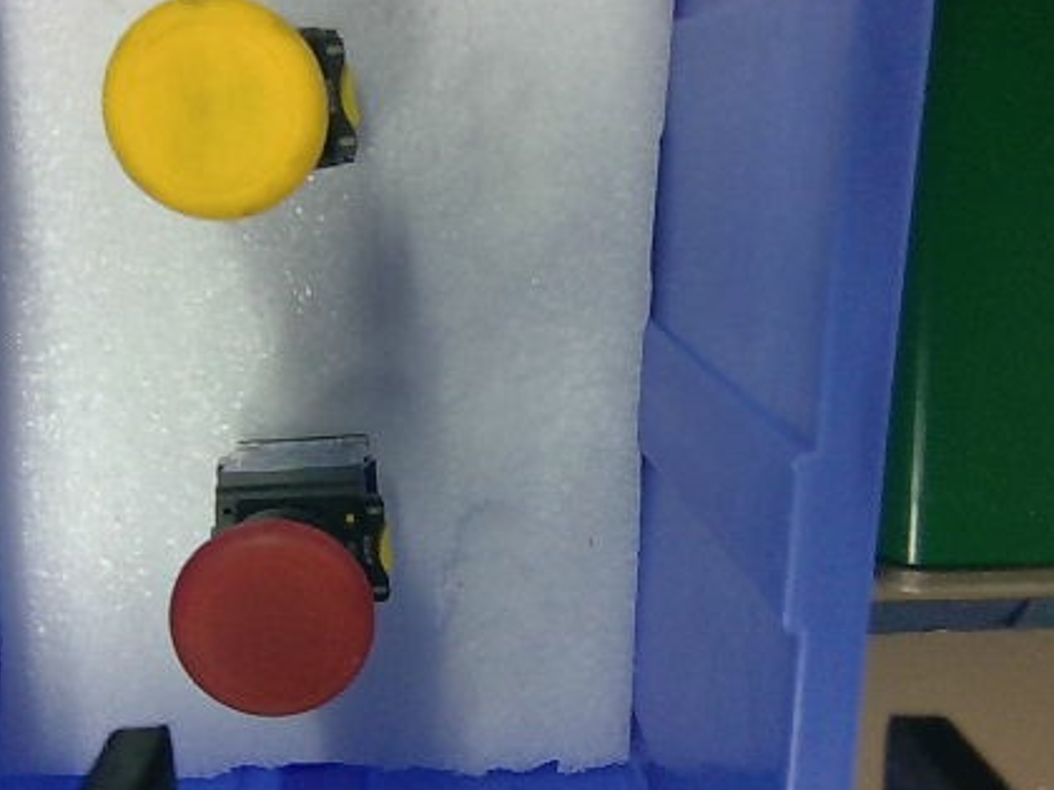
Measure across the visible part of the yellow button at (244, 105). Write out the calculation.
Real span: about 3.8 cm
Edges: (104, 105), (327, 105)
Span in the image = 327 - 104 = 223 px
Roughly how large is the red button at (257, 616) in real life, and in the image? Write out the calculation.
Real span: about 3.7 cm
Edges: (171, 616), (372, 616)
Span in the image = 372 - 171 = 201 px
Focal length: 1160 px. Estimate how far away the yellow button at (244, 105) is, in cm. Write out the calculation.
Depth = focal length * real span / span in the image = 1160 * 3.8 / 223 = 19.8 cm
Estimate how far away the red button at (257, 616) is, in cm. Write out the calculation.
Depth = focal length * real span / span in the image = 1160 * 3.7 / 201 = 21.4 cm
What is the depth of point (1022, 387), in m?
0.251
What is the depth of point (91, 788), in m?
0.129
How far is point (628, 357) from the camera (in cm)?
28.6
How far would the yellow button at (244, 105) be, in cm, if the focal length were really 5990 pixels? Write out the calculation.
Depth = focal length * real span / span in the image = 5990 * 3.8 / 223 = 102.1 cm
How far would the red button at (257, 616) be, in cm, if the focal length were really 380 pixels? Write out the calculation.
Depth = focal length * real span / span in the image = 380 * 3.7 / 201 = 7.0 cm
